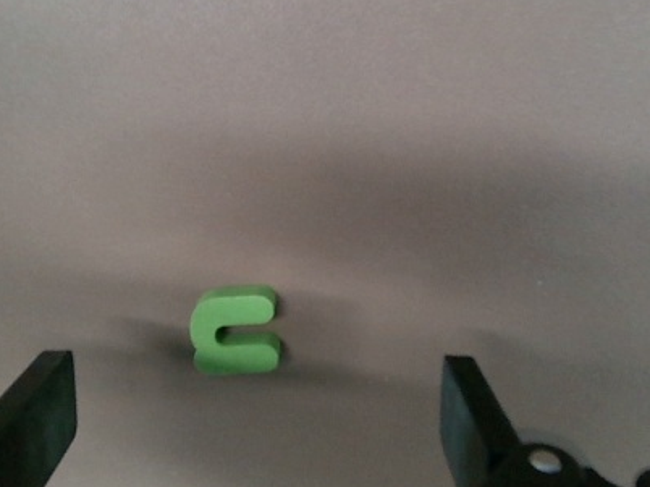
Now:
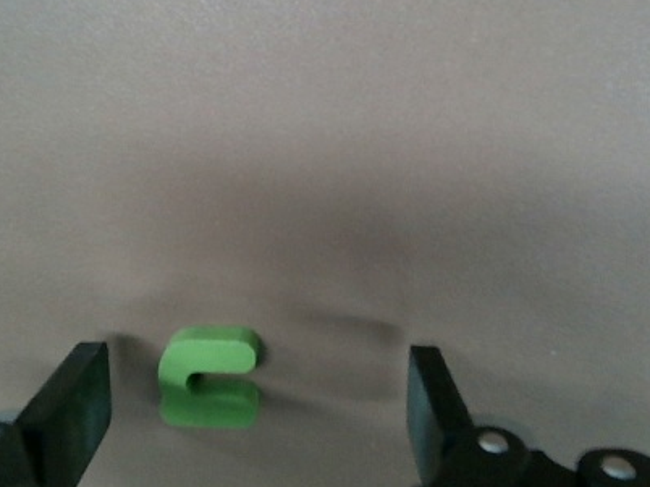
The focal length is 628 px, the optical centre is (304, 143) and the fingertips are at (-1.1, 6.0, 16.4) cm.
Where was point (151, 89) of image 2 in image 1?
[159, 82]
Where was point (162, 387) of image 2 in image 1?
[194, 340]
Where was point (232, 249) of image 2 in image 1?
[245, 217]
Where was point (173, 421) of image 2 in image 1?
[207, 370]
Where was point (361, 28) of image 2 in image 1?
[337, 10]
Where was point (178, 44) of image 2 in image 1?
[179, 40]
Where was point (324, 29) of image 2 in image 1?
[304, 14]
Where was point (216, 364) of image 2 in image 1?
[240, 318]
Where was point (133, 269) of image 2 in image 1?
[160, 242]
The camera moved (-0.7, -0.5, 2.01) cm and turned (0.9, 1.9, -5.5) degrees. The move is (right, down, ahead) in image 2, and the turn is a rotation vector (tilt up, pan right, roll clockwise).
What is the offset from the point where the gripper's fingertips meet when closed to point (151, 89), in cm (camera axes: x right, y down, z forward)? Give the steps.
Same point in image 1: (159, 82)
Lens distortion: small
Without the rotation = (159, 82) rotated by (-0.9, -1.9, 5.5) degrees = (143, 77)
Shift in y = 77 - 89 = -12 px
Pixels from centre = 77 - 143 = -66 px
Depth = (focal length × move down - pixels from centre × move ahead) / shift = (628 × (-0.5) - (-66) × 2.01) / (-12) = (-314 - (-132.66)) / (-12) = -181.34 / (-12) = 15.1 cm
Right of the camera = (x - centre x) × depth / focal length = (151 - 304) × 15.1 / 628 = -3.7 cm
Down from the camera = (y - centre y) × depth / focal length = (89 - 143) × 15.1 / 628 = -1.3 cm
Offset = (right, down, depth) - fingertips = (-3.7, -1.3, 15.1) - (-1.1, 6.0, 16.4) = (-2.6, -7.3, -1.3) cm
If I closed now, would that point be between the fingertips? no
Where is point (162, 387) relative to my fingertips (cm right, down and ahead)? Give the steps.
Same point in image 1: (194, 340)
Lens distortion: small
Without the rotation = (194, 340) rotated by (-0.9, -1.9, 5.5) degrees = (153, 340)
Shift in y = 340 - 387 = -47 px
Pixels from centre = 340 - 143 = 197 px
Depth = (focal length × move down - pixels from centre × move ahead) / shift = (628 × (-0.5) - 197 × 2.01) / (-47) = (-314 - 395.97) / (-47) = -709.97 / (-47) = 15.1 cm
Right of the camera = (x - centre x) × depth / focal length = (162 - 304) × 15.1 / 628 = -3.4 cm
Down from the camera = (y - centre y) × depth / focal length = (387 - 143) × 15.1 / 628 = 5.9 cm
Offset = (right, down, depth) - fingertips = (-3.4, 5.9, 15.1) - (-1.1, 6.0, 16.4) = (-2.3, -0.1, -1.3) cm
If I closed now, would that point be between the fingertips? maybe
